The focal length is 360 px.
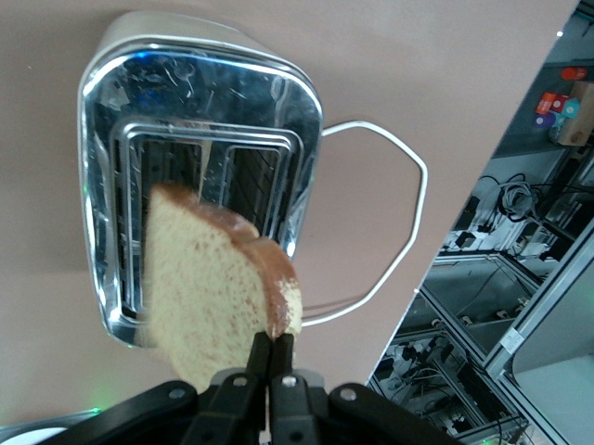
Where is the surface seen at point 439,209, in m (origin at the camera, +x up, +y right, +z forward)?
(0.024, 0.242, 0.622)

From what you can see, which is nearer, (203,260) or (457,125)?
(203,260)

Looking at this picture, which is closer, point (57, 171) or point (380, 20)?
point (57, 171)

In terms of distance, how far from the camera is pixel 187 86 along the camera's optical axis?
0.671ft

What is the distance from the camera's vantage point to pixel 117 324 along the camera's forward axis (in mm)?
286

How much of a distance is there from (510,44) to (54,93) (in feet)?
1.818

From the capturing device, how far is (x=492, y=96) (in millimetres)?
526

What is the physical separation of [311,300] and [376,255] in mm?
139

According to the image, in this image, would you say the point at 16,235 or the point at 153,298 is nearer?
the point at 153,298

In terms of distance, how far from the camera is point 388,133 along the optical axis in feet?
1.623

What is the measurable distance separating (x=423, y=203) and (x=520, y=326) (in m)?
0.903

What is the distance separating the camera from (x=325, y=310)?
661 mm

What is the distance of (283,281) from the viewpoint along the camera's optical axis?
15.3 centimetres

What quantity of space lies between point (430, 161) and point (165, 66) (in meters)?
0.451

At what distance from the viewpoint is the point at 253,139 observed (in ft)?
0.763

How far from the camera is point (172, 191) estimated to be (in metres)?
0.229

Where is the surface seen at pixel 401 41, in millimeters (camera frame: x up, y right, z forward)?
(220, 122, 429)
